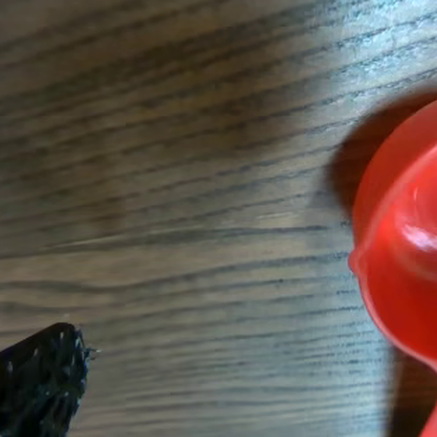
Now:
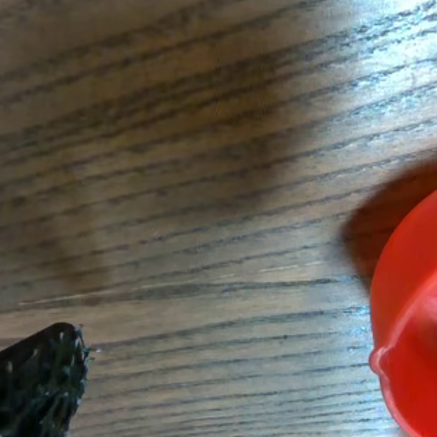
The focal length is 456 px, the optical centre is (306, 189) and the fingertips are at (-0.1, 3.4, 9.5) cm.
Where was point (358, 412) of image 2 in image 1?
[347, 354]
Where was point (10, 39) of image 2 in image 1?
[36, 3]
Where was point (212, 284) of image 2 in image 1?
[215, 229]
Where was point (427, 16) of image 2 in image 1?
out of view
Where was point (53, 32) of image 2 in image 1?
out of view
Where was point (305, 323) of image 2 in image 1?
[299, 267]
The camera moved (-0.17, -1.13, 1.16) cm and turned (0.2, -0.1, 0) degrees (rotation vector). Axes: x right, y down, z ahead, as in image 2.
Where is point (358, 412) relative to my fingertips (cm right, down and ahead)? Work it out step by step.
Match in image 1: (347, 354)
Lens distortion: small
Without the rotation = (347, 354) rotated by (-0.2, 0.1, 0) degrees = (348, 356)
Shift in y = 356 - 412 = -56 px
Pixels from centre = 356 - 189 = 167 px
Depth = (focal length × move down - pixels from centre × move ahead) / shift = (456 × (-1.13) - 167 × 1.16) / (-56) = (-515.28 - 193.72) / (-56) = -709 / (-56) = 12.7 cm
Right of the camera = (x - centre x) × depth / focal length = (358 - 306) × 12.7 / 456 = 1.4 cm
Down from the camera = (y - centre y) × depth / focal length = (412 - 189) × 12.7 / 456 = 6.2 cm
From the fingertips = (right, down, depth) - fingertips = (1.4, 6.2, 12.7) - (-0.1, 3.4, 9.5) = (1.5, 2.8, 3.2) cm
If I closed now, would that point be between the fingertips? no
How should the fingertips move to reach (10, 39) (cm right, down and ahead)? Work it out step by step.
Match in image 1: (36, 3)
Lens distortion: small
Without the rotation = (36, 3) rotated by (-0.2, 0.1, 0) degrees = (37, 5)
Shift in y = 5 - 39 = -34 px
Pixels from centre = 5 - 189 = -184 px
Depth = (focal length × move down - pixels from centre × move ahead) / shift = (456 × (-1.13) - (-184) × 1.16) / (-34) = (-515.28 - (-213.44)) / (-34) = -301.84 / (-34) = 8.9 cm
Right of the camera = (x - centre x) × depth / focal length = (10 - 306) × 8.9 / 456 = -5.8 cm
Down from the camera = (y - centre y) × depth / focal length = (39 - 189) × 8.9 / 456 = -2.9 cm
From the fingertips = (right, down, depth) - fingertips = (-5.8, -2.9, 8.9) - (-0.1, 3.4, 9.5) = (-5.7, -6.3, -0.6) cm
If I closed now, would that point be between the fingertips? no
